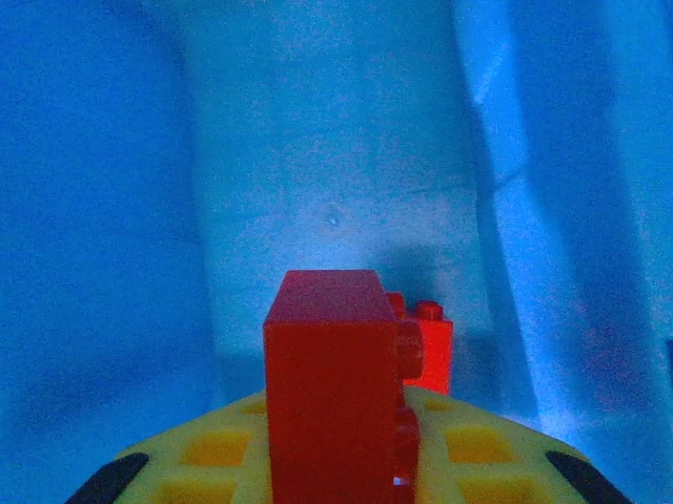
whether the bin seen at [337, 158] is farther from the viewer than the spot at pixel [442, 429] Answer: Yes
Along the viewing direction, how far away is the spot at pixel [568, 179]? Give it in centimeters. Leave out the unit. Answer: 9.6
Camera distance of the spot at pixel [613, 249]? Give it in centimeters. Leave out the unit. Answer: 8.0
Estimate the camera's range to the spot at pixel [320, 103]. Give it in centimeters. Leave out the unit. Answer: 18.9
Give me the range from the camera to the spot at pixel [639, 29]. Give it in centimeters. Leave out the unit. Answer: 7.0
